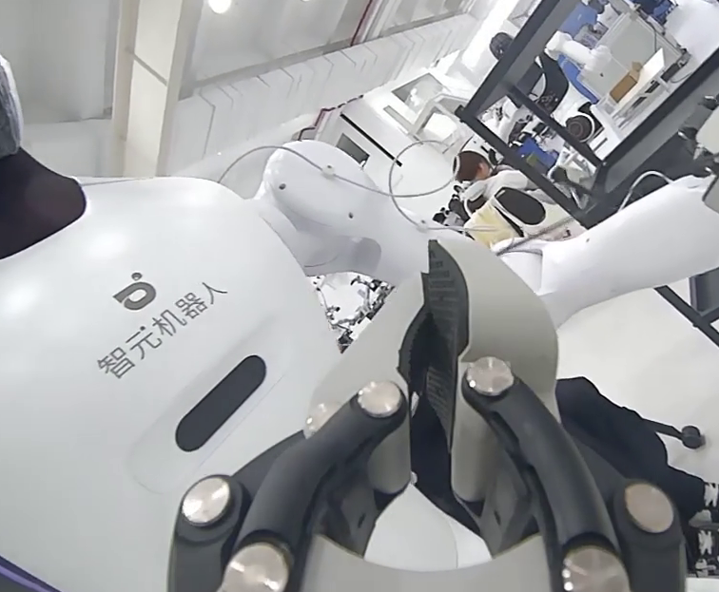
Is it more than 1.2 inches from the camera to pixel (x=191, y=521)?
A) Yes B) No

A) Yes

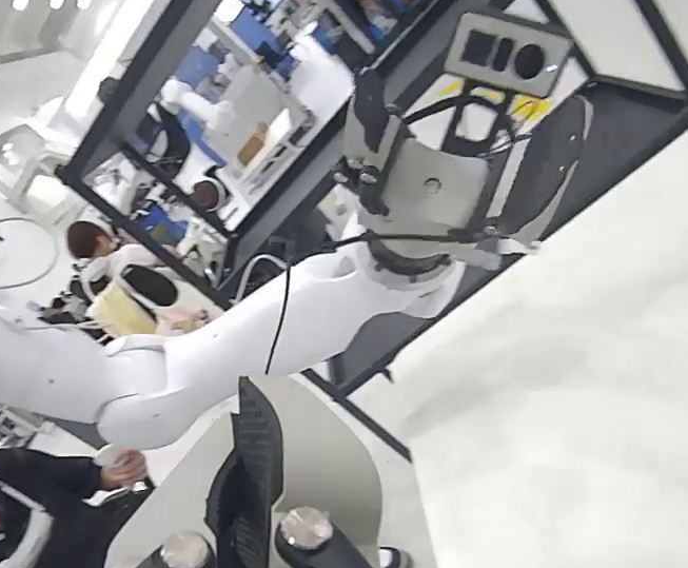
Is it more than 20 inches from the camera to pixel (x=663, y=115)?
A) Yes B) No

A) Yes

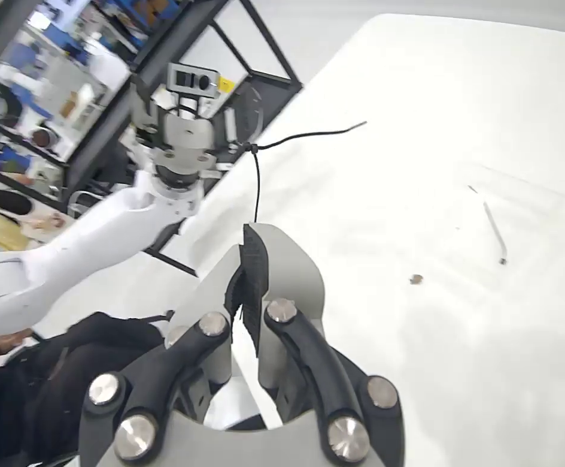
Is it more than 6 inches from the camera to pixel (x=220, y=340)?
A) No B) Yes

A) No

